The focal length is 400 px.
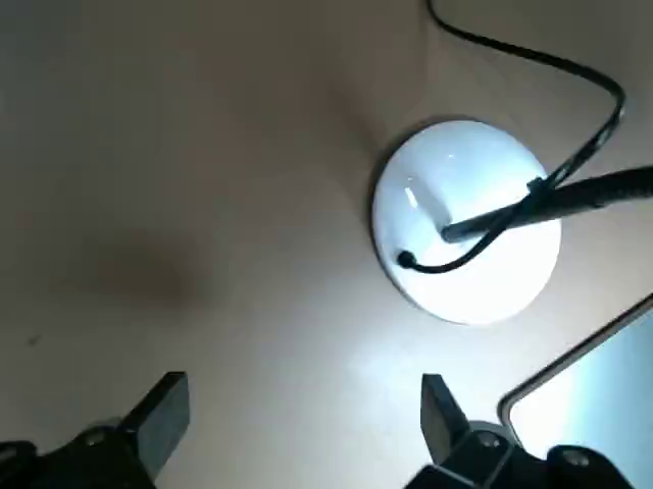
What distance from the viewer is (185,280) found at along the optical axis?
0.764ft

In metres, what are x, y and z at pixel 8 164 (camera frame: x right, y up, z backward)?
(-0.178, 0.048, -0.218)

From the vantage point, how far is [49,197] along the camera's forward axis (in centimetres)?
22.1

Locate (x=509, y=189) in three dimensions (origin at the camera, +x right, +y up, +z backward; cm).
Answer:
(12.8, 4.3, -27.9)

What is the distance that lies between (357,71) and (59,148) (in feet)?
0.627

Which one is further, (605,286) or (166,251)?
(605,286)

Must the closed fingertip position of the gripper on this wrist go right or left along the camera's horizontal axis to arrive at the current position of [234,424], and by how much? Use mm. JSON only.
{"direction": "left", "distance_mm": 47}

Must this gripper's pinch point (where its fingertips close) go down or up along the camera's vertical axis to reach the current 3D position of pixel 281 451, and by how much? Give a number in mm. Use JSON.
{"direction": "down", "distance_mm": 70}

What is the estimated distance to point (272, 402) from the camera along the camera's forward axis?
0.237 m

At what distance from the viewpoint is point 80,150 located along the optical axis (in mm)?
227

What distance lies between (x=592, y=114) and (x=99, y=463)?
37.9cm

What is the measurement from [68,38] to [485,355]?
33.0 centimetres

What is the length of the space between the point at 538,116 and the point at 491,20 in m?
0.082

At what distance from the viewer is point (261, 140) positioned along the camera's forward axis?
0.252 m

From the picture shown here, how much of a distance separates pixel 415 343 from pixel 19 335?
23.0 cm

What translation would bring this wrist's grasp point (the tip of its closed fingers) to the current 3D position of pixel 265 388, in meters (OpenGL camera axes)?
(-0.029, -0.033, -0.081)

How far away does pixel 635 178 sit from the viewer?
5.02 inches

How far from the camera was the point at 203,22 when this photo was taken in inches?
9.85

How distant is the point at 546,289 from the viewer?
0.943 feet

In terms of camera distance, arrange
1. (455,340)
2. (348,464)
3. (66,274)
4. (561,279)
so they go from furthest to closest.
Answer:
(561,279) > (455,340) > (348,464) > (66,274)

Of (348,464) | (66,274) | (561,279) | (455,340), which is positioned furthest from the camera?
(561,279)

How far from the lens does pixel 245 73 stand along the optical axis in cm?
25.3

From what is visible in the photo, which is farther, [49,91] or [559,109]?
[559,109]

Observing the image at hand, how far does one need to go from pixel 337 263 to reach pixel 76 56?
0.199 m

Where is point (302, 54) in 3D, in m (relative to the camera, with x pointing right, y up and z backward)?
(-0.017, 0.131, -0.264)

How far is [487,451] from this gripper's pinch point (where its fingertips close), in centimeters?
7.9

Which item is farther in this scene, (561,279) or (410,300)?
(561,279)
